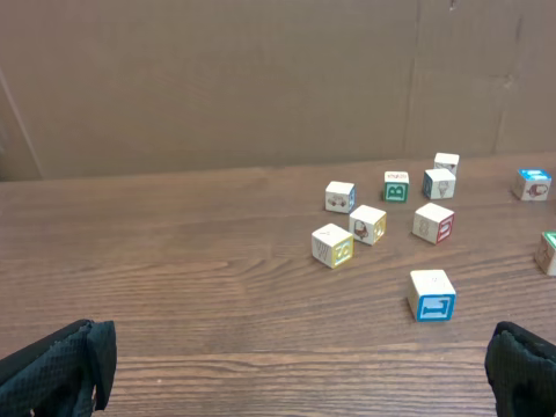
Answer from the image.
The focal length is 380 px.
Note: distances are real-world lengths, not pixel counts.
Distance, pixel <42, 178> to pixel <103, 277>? Estimated: 0.435 m.
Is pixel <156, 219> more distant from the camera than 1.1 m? Nope.
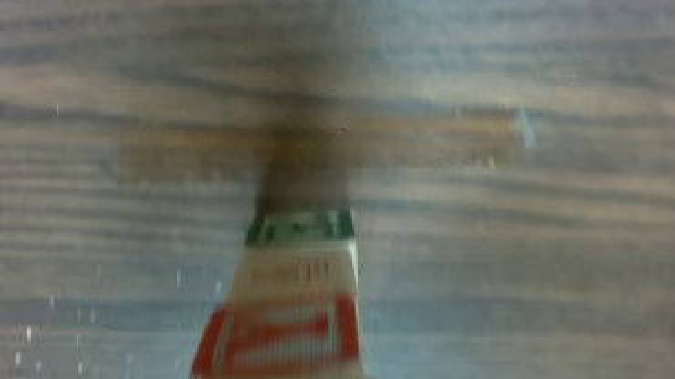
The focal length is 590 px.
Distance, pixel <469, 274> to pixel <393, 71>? Estimated: 0.069 m.
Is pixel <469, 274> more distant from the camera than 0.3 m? Nope.
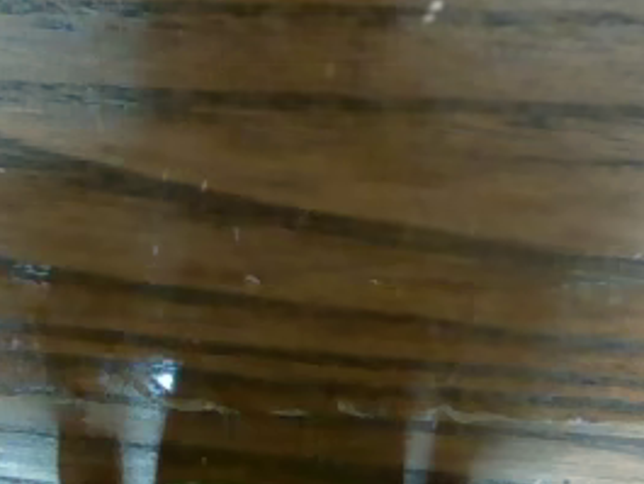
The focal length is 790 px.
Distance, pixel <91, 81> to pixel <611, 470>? Estimated: 0.073 m.
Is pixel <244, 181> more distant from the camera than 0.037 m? Yep.
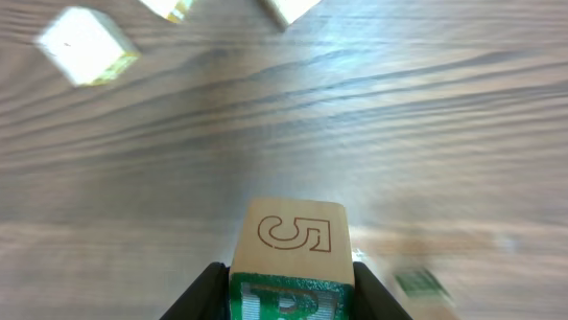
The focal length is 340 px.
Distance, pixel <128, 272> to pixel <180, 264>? Estimated: 0.040 m.
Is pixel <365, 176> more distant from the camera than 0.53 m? Nope.
